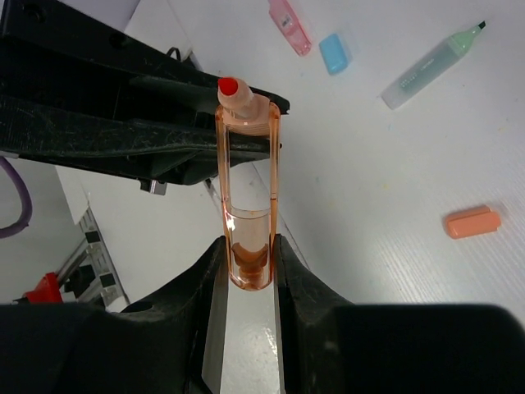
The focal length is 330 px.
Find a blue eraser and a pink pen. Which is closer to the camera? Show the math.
Blue eraser: pixel (332, 51), depth ~ 36.6 cm
Pink pen: pixel (283, 16), depth ~ 40.8 cm
Comparison: 36.6 < 40.8
Answer: blue eraser
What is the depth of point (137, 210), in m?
0.684
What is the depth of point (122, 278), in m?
0.754
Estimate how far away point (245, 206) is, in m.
0.489
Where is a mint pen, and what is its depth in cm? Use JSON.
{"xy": [445, 55], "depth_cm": 30.3}
